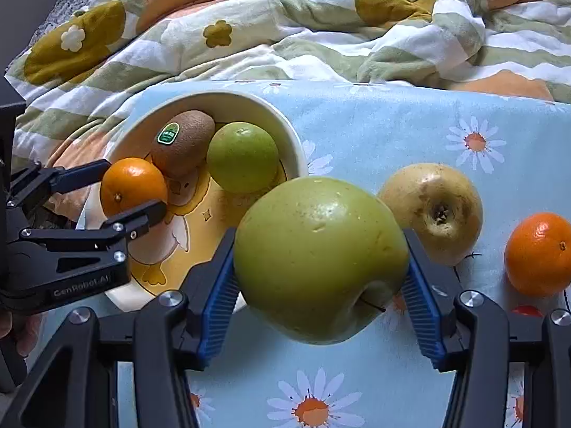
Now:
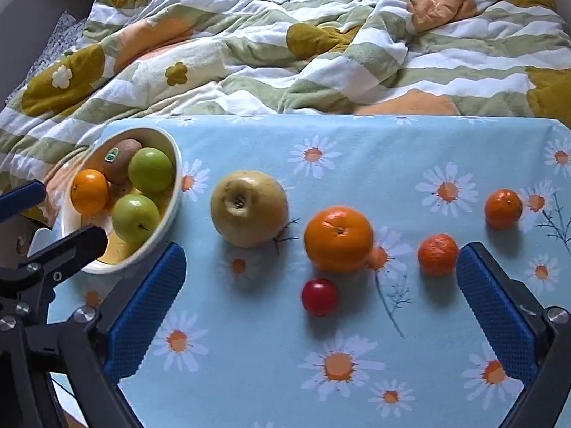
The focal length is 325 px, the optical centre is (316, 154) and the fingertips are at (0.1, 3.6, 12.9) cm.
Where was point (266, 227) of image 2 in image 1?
[463, 247]
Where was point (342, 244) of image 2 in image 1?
[565, 263]
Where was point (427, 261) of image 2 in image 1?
out of view
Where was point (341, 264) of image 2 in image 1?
[554, 287]
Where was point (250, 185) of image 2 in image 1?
[457, 189]
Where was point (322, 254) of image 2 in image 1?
[539, 276]
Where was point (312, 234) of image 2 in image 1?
[529, 251]
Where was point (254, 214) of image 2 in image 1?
[462, 231]
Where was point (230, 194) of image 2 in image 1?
[429, 204]
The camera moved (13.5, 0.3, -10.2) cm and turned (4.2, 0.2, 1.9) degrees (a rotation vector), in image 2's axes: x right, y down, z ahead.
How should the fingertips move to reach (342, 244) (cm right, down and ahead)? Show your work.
In image 1: (565, 263)
Lens distortion: too large to triangulate
Estimated depth ≈ 24.5 cm
Right of the camera ≈ 2.0 cm
Down from the camera ≈ 7.1 cm
Offset = (right, down, depth) - fingertips = (2.0, 7.1, 24.5) - (0.1, 3.6, 12.9) = (1.9, 3.5, 11.6) cm
Between the fingers? no
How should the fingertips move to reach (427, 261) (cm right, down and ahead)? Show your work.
In image 1: out of view, so can't triangulate
Estimated depth ≈ 24.2 cm
Right of the camera ≈ 9.0 cm
Down from the camera ≈ 8.7 cm
Offset = (right, down, depth) - fingertips = (9.0, 8.7, 24.2) - (0.1, 3.6, 12.9) = (8.9, 5.1, 11.3) cm
Between the fingers? no
